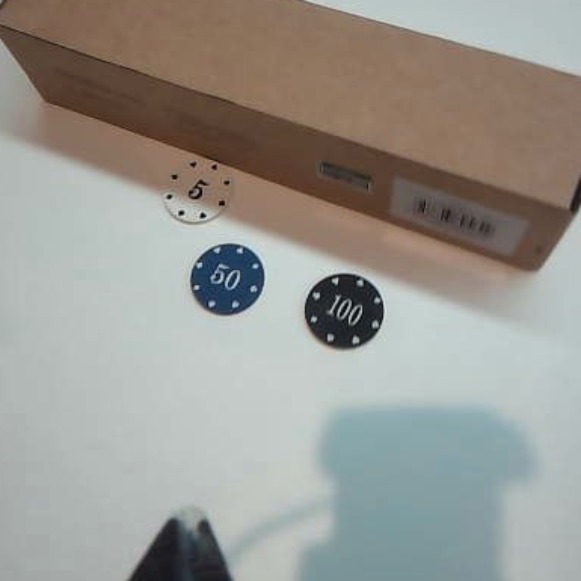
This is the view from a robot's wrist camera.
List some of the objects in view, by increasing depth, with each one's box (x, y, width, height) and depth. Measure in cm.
1. black poker chip: [305, 273, 78, 76]; 33.8 cm
2. blue poker chip: [190, 243, 74, 72]; 35.2 cm
3. white poker chip: [163, 157, 71, 66]; 37.2 cm

